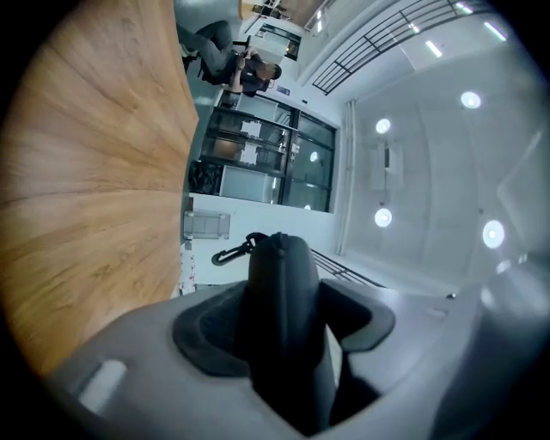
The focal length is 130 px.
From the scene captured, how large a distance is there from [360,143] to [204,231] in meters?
5.581

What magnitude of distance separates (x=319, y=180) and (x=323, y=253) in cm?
243.6

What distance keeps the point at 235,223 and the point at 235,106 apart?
3241 mm

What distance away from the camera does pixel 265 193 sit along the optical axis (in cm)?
354.5

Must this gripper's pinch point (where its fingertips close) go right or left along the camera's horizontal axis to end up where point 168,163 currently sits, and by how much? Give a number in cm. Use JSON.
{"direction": "left", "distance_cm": 46.8}

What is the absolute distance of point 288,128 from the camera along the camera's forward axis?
3.452 metres

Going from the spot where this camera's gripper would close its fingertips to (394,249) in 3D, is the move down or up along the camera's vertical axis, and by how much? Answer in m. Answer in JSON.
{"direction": "down", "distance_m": 0.803}

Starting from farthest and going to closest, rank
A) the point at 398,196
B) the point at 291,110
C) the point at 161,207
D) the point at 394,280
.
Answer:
1. the point at 291,110
2. the point at 398,196
3. the point at 394,280
4. the point at 161,207

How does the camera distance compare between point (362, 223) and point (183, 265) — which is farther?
point (362, 223)

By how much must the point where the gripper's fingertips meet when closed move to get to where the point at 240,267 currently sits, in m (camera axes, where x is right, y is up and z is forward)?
(-1.034, -1.208, 2.975)

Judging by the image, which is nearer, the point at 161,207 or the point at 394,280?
the point at 161,207

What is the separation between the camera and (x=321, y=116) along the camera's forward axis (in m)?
3.561

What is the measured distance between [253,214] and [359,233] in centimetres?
338.3

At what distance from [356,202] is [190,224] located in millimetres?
4837

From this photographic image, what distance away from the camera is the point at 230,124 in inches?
113.76

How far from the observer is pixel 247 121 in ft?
9.988

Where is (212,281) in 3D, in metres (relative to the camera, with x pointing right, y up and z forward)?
(-1.693, -1.584, 2.827)

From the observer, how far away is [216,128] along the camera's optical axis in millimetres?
2777

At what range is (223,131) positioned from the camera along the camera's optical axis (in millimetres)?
2878

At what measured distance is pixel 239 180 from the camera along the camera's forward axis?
324.0 cm

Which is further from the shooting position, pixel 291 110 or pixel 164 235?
pixel 291 110

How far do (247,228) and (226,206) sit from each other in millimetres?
709

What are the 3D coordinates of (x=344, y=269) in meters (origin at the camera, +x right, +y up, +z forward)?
(1.381, -1.124, 2.560)

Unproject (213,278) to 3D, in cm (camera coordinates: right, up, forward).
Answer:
(-166.0, -148.7, 283.2)

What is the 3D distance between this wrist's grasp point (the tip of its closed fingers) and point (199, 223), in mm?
3035

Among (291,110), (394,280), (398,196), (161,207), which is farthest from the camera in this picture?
(291,110)

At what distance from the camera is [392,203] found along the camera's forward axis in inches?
117.40
